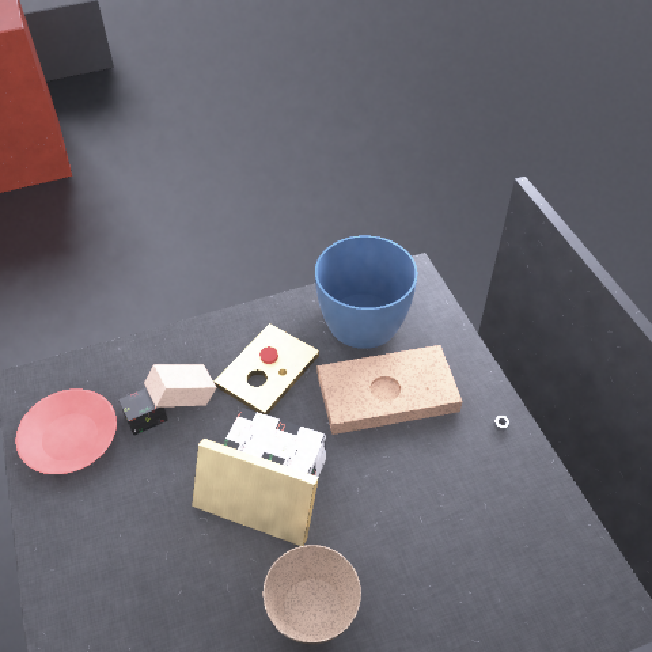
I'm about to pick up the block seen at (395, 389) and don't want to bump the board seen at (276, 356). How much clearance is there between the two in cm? Around 2 centimetres.
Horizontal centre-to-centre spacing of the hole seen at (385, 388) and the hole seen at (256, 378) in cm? Around 20 centimetres.
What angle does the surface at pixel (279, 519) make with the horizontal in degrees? Around 62 deg.
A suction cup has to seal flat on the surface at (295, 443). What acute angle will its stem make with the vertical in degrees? Around 0 deg.
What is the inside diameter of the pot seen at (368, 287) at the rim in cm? Around 15 centimetres.
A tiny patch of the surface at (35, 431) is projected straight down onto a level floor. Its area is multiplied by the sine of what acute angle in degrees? Around 59 deg.
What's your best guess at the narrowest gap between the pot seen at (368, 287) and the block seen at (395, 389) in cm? Around 3 centimetres.
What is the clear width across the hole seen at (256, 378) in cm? Around 3 centimetres.
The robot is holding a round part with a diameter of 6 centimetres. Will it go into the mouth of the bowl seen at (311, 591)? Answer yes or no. Yes.
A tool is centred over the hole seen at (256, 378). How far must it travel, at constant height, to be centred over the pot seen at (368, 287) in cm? Around 21 centimetres.
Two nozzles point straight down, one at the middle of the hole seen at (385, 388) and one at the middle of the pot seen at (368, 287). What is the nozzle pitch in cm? Around 16 centimetres.
